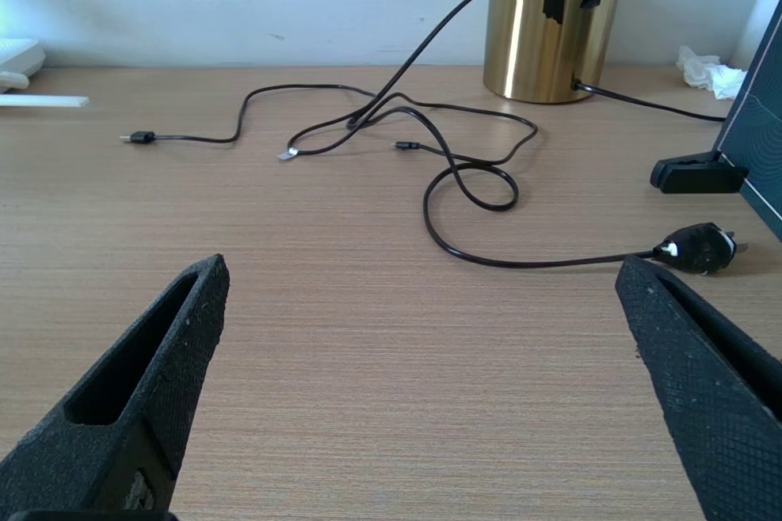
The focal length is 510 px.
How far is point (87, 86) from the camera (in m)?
0.550
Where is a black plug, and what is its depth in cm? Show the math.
Position in the image: (696, 250)
Endpoints: (688, 227), (701, 273)
Size in pixels = sqrt((701 - 688)^2 + (273 - 227)^2) = 48 px
Physical size: about 2.8 cm
Depth = focal length * physical size / size in pixels = 510 * 2.8 / 48 = 29.8 cm
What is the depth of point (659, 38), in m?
0.539
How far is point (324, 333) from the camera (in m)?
0.275
